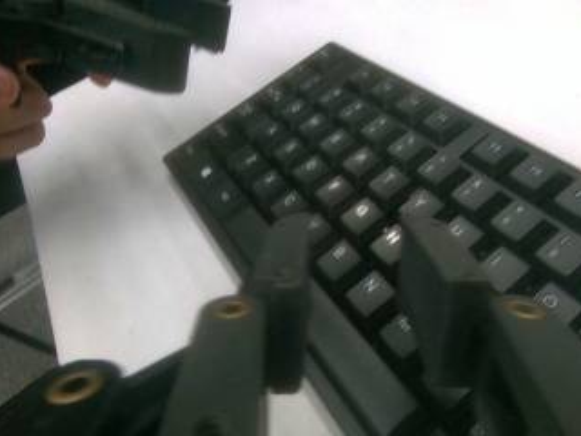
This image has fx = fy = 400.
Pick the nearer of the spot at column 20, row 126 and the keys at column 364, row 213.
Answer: the keys at column 364, row 213
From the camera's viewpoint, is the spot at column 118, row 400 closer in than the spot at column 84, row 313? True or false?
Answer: true
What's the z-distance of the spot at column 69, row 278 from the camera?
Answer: 219 mm
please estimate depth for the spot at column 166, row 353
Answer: 175 mm
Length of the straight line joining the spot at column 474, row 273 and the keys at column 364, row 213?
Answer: 89 mm
